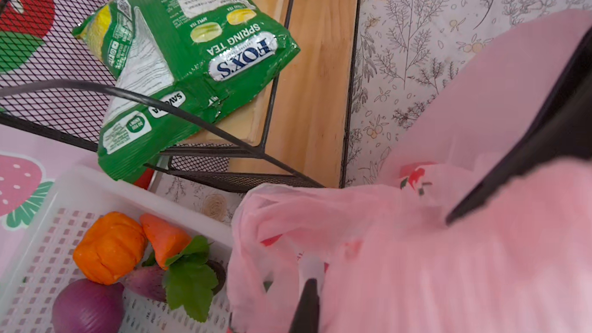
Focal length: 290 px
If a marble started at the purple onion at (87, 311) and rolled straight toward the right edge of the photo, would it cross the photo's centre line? Yes
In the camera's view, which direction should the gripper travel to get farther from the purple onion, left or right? Right
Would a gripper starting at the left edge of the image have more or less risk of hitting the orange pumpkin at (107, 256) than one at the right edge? More
